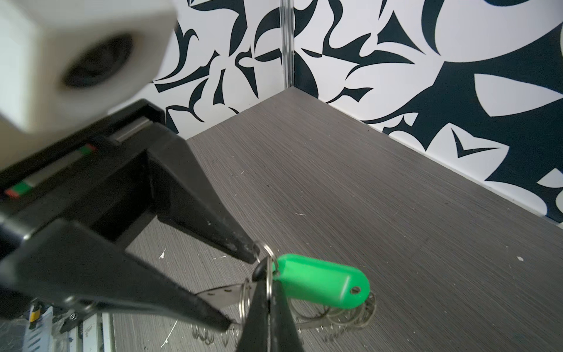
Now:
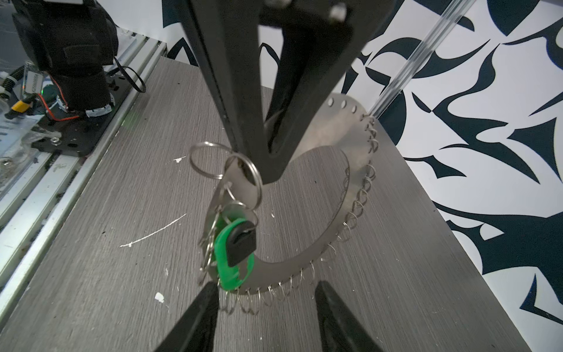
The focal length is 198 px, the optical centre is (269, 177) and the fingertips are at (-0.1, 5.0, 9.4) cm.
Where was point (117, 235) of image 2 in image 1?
[155, 342]
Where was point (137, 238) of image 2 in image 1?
[168, 333]
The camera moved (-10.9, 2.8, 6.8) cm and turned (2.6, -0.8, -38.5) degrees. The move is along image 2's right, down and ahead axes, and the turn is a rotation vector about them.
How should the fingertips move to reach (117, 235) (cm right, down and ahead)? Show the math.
Match in image 1: (155, 342)
Lens distortion: small, but non-square pixels can throw off triangulation
Depth by eye ≈ 23.5 cm
Right of the camera ≈ -18.0 cm
Down from the camera ≈ 6.4 cm
From the fingertips = (right, down, depth) - fingertips = (-18.0, 6.4, 23.5) - (-0.1, 5.0, 9.4) = (-17.9, 1.4, 14.1) cm
Would closing now pinch that exact spot? no
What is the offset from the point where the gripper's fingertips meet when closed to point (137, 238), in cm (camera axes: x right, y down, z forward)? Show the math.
Match in image 1: (168, 333)
Lens distortion: small, but non-square pixels can throw off triangulation
Depth by eye ≈ 24.0 cm
Right of the camera ≈ -16.0 cm
Down from the camera ≈ 6.8 cm
From the fingertips = (right, down, depth) - fingertips = (-16.0, 6.8, 24.0) - (-0.1, 5.0, 9.4) = (-15.9, 1.8, 14.6) cm
Would closing now pinch that exact spot? no
